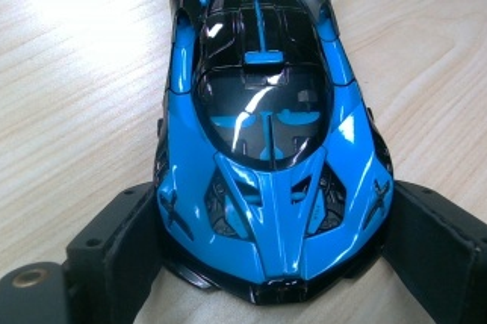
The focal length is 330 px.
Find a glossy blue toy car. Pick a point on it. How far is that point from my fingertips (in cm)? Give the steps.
Where the fingertips would meet: pixel (270, 203), depth: about 11.4 cm
Glossy blue toy car: pixel (274, 170), depth: about 8.2 cm
Forward = object depth - fingertip depth = 8.2 - 11.4 = -3.2 cm
Right of the fingertips: about -0.2 cm
Down from the fingertips: about -1.0 cm
Total distance = sqrt(forward^2 + right^2 + down^2) = sqrt((-3.2)^2 + (-0.2)^2 + (-1.0)^2) = 3.4 cm
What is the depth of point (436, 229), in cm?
7.1
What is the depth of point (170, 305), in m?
0.097
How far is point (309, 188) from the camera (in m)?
0.087
